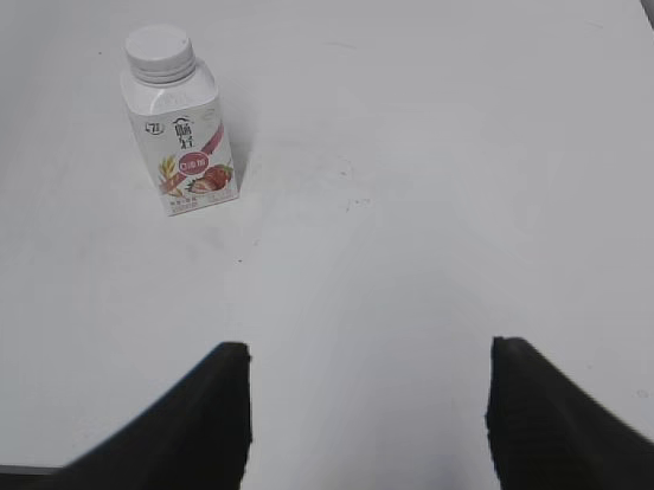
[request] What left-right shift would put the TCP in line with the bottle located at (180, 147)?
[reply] I'd say 11.9 centimeters left.
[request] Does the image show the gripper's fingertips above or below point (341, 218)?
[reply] In the image, the gripper's fingertips are below point (341, 218).
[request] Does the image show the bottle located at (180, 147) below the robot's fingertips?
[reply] No.
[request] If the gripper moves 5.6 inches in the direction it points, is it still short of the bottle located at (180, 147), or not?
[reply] yes
